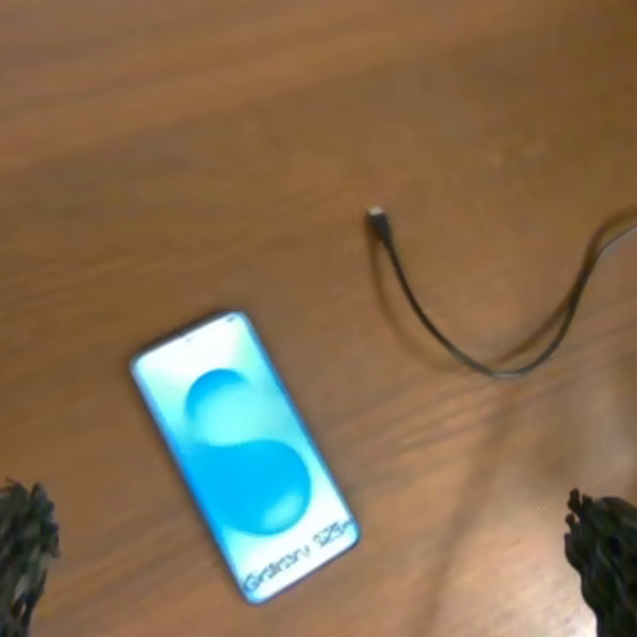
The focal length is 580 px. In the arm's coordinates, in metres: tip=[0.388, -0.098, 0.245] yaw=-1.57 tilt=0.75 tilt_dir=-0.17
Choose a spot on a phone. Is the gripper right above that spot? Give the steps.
Phone: pixel (273, 506)
Spot straight below the gripper: (249, 496)
Gap right in the image ≈ 0.014 m
Gap up in the image ≈ -0.006 m
Image right, in the arm's axes = (cos(yaw), sin(yaw)) = (cos(-1.57), sin(-1.57)) = (0.001, -1.000)
Image up, in the arm's axes = (-sin(yaw), cos(yaw)) = (1.000, 0.001)
Move = gap right · image right + gap up · image up = 0.014 · (0.001, -1.000) + (-0.006) · (1.000, 0.001) = (-0.006, -0.014) m
Target = tip + move = (0.388, -0.098) + (-0.006, -0.014) = (0.382, -0.112) m
Length of the move = √((-0.006)² + (-0.014)²) = 0.015 m
Lined up (within 0.02 m)? 0.015 < 0.02, so yes
